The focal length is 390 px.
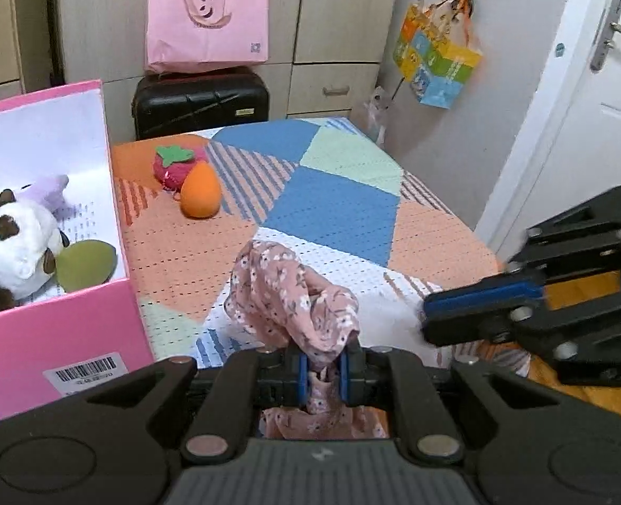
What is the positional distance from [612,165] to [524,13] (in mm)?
642

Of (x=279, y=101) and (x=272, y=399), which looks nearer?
(x=272, y=399)

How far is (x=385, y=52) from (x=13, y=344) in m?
1.415

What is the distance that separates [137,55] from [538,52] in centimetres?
103.6

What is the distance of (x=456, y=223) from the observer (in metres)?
0.427

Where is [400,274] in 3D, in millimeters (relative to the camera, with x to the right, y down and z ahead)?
(82, 20, 354)

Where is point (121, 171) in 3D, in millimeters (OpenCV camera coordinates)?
(-218, -92, 411)

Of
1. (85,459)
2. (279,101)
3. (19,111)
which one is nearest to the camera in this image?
(85,459)

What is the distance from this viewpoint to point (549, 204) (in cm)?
105.6

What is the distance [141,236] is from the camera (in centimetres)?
34.5

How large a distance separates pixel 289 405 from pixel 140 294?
0.238 meters

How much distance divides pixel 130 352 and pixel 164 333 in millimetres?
72

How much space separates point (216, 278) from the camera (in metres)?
0.324

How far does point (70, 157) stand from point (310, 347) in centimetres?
39.4

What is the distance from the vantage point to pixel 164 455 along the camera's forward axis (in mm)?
56

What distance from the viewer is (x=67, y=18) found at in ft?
2.473

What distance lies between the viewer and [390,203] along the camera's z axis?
43.3cm

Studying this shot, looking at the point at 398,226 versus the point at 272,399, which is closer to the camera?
the point at 272,399

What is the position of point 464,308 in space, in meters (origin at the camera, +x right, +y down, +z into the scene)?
(0.070, 0.026, 0.169)

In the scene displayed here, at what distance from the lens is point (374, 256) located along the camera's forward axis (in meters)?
0.367

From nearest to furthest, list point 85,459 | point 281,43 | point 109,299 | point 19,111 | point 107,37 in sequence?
point 85,459
point 109,299
point 19,111
point 107,37
point 281,43

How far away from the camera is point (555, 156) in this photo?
911 millimetres
